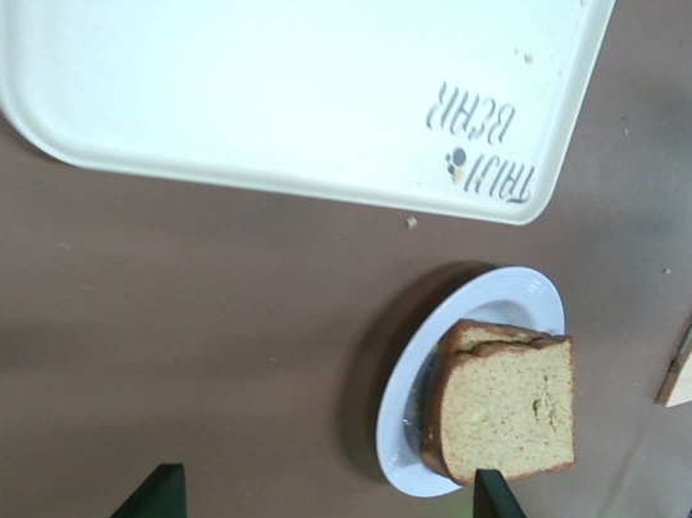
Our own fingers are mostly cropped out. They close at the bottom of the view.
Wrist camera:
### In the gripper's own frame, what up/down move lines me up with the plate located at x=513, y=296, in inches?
up 2.0

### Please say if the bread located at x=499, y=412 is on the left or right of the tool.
right

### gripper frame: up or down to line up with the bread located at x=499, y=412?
down

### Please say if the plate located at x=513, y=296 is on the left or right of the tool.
right

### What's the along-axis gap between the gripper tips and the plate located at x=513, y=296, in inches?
9.7

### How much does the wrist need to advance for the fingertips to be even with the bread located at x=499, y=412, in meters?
0.220

